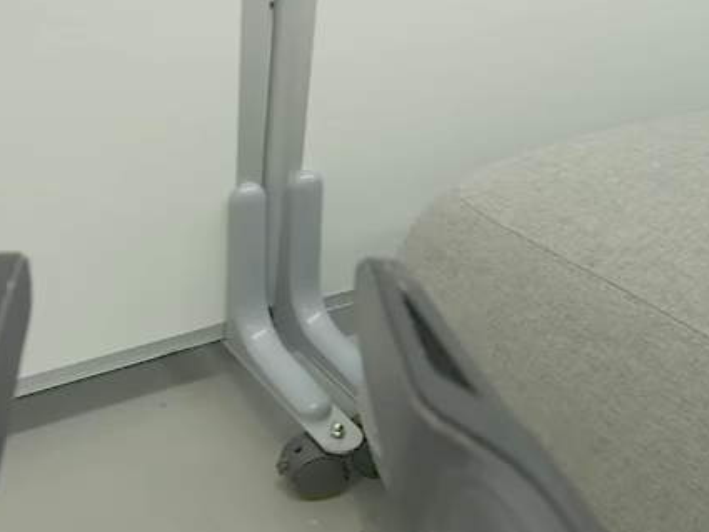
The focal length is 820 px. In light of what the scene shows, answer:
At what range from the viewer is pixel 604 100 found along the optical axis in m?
1.106

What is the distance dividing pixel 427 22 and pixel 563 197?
0.362 meters

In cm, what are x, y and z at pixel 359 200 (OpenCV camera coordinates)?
(0.3, -7.2, 93.8)

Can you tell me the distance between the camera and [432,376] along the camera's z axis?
9.7 cm

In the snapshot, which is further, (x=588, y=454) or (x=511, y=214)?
(x=511, y=214)

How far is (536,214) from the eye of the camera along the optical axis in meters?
0.587

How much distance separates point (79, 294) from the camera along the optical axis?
77.3cm

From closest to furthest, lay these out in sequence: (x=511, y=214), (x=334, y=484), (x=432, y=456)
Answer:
(x=432, y=456) < (x=511, y=214) < (x=334, y=484)

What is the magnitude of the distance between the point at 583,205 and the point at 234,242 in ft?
1.249

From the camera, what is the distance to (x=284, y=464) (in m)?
0.784

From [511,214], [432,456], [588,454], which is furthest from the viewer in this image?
[511,214]

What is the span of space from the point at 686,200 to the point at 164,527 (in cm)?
50.7

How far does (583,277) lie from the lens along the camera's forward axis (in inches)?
21.16

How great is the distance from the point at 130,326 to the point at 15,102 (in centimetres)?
27.3

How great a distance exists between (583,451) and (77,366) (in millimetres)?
509

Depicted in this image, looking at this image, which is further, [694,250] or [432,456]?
[694,250]

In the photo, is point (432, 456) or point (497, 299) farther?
point (497, 299)

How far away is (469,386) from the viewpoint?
0.097 metres

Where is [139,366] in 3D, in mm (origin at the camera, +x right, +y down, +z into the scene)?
(-255, 120, 948)

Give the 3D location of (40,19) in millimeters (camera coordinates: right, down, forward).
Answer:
(-254, -205, 640)

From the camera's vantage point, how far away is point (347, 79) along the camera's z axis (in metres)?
0.854

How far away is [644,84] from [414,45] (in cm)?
39.1

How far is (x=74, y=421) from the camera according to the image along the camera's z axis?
33.29 inches
